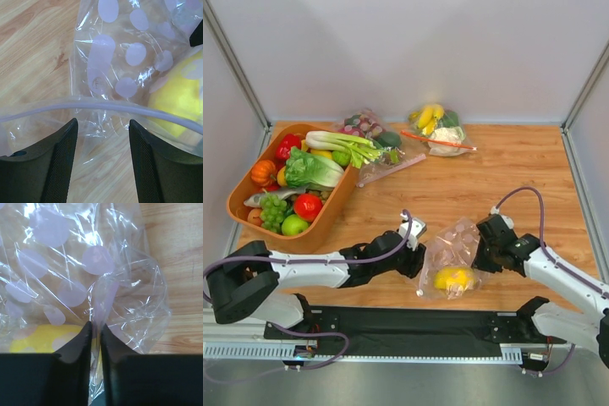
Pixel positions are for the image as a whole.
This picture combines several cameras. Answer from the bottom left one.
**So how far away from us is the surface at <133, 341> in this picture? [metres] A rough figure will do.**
It's roughly 0.17 metres from the lens.

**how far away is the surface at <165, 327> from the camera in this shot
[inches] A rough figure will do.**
The surface at <165, 327> sits about 6 inches away.

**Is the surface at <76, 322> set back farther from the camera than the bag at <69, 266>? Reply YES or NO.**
YES

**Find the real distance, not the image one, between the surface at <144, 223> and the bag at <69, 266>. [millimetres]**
~75 millimetres

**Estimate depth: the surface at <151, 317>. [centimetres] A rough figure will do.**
Around 16 centimetres.

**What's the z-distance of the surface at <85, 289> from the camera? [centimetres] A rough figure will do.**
It's 17 centimetres away.

